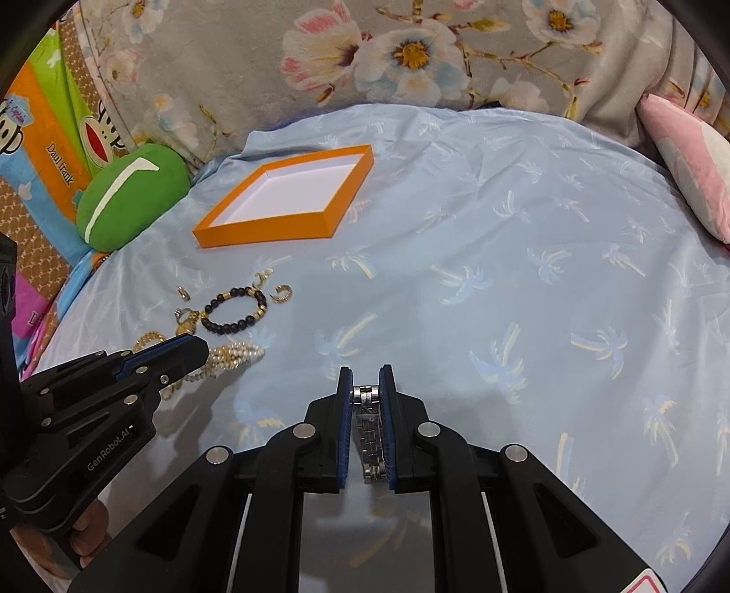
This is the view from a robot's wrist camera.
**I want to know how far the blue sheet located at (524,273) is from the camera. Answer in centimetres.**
19.9 centimetres

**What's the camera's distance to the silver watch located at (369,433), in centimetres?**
12.1 centimetres

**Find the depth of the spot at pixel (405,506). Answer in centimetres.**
11.4 centimetres

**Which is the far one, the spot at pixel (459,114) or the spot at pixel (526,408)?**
the spot at pixel (459,114)

